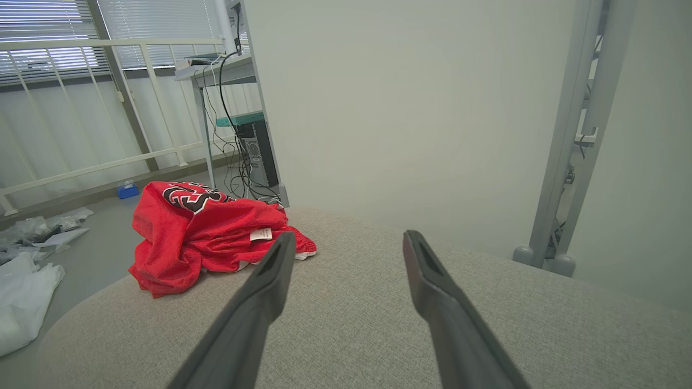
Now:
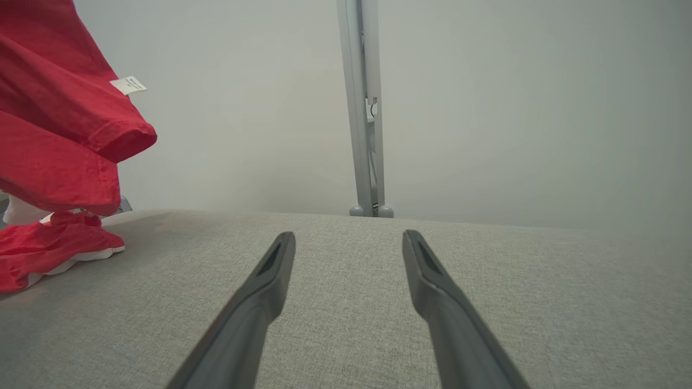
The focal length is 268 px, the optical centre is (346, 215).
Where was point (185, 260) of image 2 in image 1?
[380, 286]
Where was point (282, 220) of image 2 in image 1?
[472, 260]
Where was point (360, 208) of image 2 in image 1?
[530, 250]
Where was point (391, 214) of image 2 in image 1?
[572, 267]
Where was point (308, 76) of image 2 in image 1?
[509, 93]
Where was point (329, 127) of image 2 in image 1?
[519, 152]
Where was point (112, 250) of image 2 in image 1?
[307, 254]
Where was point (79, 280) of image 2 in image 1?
hidden
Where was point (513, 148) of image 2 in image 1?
out of view
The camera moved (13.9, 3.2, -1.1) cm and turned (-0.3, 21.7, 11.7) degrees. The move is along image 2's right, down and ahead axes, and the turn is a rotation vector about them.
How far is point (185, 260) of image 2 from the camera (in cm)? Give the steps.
Match in image 1: (380, 286)
Lens distortion: small
With the camera's turn undone = (380, 286) rotated by (0.3, -21.7, -11.7) degrees = (292, 288)
Parallax in x = 292 − 185 = 107 px
Pixels from centre = 292 − 346 = -54 px
Depth = (focal length × move right − pixels from centre × move ahead) / parallax = (268 × 13.9 − (-54) × (-1.1)) / 107 = (3725.2 − 59.4) / 107 = 3665.8 / 107 = 34.3 cm
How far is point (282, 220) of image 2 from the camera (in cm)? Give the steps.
Match in image 1: (472, 260)
Lens distortion: small
With the camera's turn undone = (472, 260) rotated by (0.3, -21.7, -11.7) degrees = (368, 240)
Parallax in x = 368 − 282 = 86 px
Pixels from centre = 368 − 346 = 22 px
Depth = (focal length × move right − pixels from centre × move ahead) / parallax = (268 × 13.9 − 22 × (-1.1)) / 86 = (3725.2 − (-24.2)) / 86 = 3749.4 / 86 = 43.6 cm
